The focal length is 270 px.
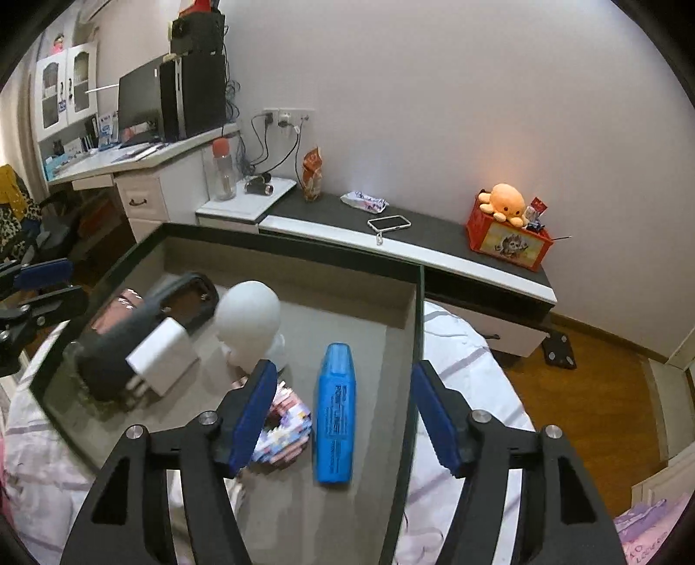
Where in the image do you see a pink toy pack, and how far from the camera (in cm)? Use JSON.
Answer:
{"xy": [282, 427], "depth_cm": 14.7}

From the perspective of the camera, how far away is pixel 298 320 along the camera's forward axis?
0.236 metres

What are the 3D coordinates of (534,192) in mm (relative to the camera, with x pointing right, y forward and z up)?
(834, 872, 456)

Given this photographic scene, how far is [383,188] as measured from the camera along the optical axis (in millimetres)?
1090

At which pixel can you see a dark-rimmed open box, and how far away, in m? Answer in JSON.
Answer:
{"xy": [416, 330], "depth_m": 0.182}

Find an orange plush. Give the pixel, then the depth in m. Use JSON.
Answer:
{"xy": [505, 199], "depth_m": 0.775}

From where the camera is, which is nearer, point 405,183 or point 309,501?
point 309,501

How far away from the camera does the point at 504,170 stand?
866 mm

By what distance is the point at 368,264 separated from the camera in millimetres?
228

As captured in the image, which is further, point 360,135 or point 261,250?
point 360,135

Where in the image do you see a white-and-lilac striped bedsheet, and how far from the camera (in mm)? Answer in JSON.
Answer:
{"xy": [461, 365], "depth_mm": 213}

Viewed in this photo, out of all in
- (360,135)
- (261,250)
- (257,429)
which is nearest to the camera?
(257,429)

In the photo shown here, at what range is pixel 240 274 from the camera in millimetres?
259

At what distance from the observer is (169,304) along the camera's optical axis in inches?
7.61

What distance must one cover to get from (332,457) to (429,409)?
0.088 metres

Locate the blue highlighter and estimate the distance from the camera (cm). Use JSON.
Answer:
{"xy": [335, 413], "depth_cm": 16.4}

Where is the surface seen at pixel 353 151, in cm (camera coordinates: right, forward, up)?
(4.7, 100.9, 61.7)

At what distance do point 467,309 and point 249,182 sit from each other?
101.6 cm

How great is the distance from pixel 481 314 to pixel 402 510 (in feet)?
3.100

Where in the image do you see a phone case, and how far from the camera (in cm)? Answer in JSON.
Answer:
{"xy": [388, 223], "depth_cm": 99.9}

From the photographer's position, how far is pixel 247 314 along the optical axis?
15.7 centimetres

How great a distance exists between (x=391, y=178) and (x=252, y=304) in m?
1.060

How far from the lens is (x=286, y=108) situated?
929mm
